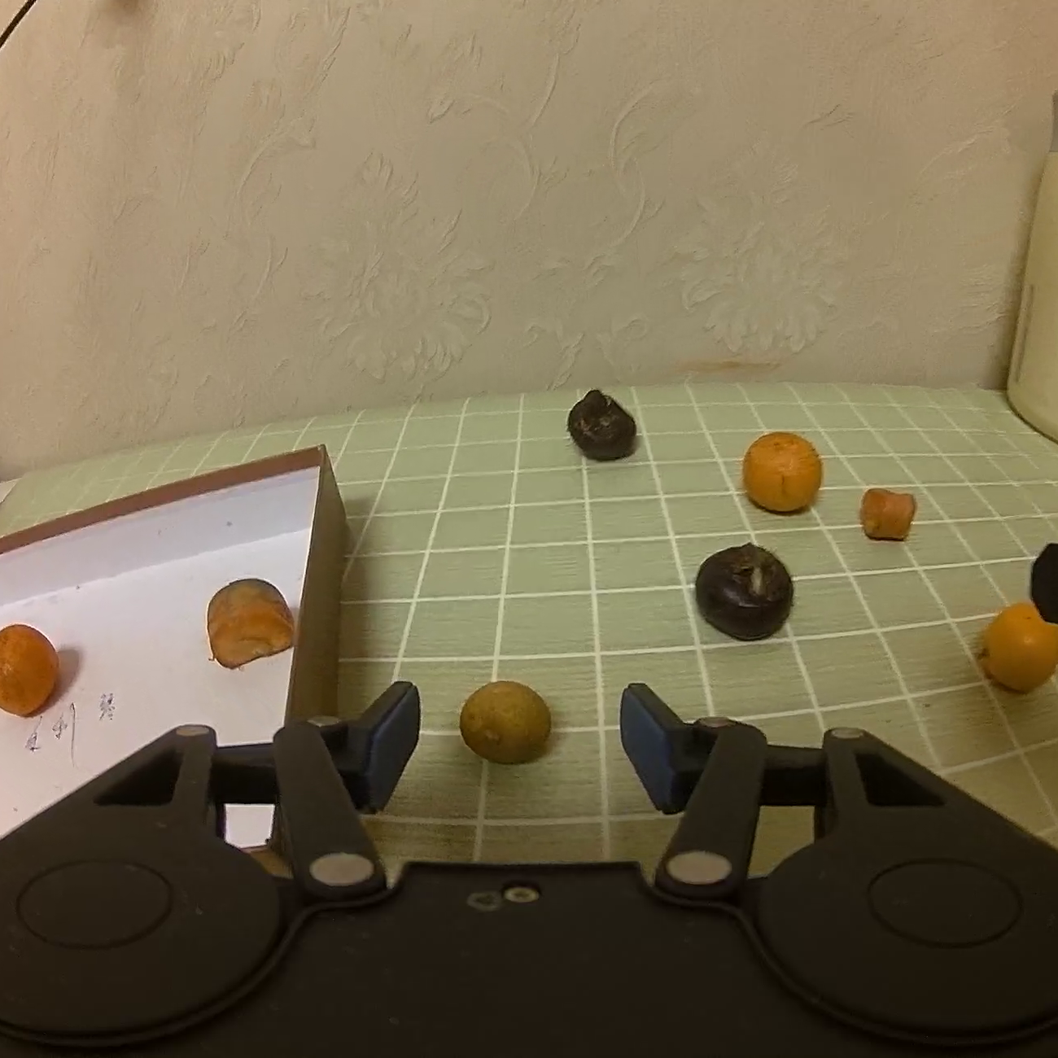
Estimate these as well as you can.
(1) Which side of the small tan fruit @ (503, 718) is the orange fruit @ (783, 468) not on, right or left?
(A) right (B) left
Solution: (B)
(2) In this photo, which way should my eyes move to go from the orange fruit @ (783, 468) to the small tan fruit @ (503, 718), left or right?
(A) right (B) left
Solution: (B)
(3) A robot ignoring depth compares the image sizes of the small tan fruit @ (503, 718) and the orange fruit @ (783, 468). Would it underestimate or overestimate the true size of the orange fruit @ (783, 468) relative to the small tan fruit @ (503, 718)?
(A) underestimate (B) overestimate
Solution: (A)
